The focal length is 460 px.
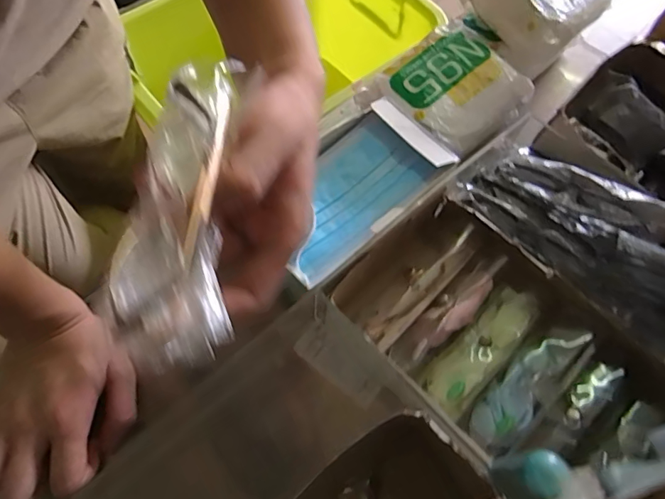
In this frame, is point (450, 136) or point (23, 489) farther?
point (450, 136)

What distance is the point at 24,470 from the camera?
1.053 feet

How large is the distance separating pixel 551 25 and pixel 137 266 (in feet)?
1.52

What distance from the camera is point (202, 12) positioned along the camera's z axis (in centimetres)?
176.7

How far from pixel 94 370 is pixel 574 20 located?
55.0 cm

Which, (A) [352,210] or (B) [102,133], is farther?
(B) [102,133]

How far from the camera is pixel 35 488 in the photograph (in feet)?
1.05

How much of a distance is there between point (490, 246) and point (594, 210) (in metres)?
0.09

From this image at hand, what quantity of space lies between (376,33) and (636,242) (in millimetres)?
715

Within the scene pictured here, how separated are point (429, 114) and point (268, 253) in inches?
10.87

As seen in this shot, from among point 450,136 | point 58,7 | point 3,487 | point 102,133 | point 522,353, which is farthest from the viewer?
point 102,133

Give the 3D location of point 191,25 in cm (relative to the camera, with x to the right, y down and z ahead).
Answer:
(-54.2, -86.2, 176.7)

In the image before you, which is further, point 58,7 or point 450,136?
point 58,7

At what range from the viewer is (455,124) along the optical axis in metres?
0.45

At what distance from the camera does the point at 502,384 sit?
38.2 cm

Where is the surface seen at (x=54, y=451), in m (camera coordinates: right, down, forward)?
(-0.200, 0.145, 0.328)

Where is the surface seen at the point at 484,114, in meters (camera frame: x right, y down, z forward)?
(0.149, -0.132, 0.459)

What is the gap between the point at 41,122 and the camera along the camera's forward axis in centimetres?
53.4

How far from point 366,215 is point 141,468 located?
1.003 feet

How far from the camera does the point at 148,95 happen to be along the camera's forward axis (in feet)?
2.32

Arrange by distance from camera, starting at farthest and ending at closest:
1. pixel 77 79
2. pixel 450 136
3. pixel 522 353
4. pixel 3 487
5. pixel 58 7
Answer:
pixel 77 79, pixel 58 7, pixel 450 136, pixel 522 353, pixel 3 487

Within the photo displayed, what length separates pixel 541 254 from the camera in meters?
0.41

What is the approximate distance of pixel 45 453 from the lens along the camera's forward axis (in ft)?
1.08
